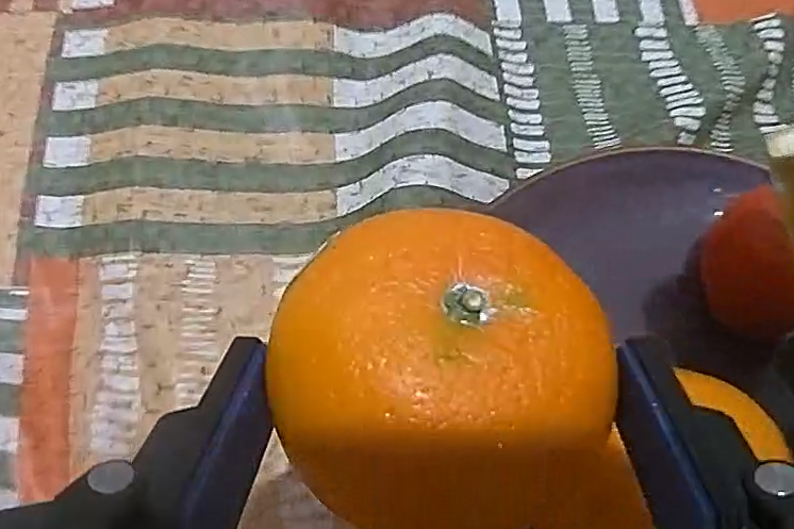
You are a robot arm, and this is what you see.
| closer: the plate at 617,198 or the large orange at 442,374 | large orange |
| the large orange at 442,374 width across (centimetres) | 5 |
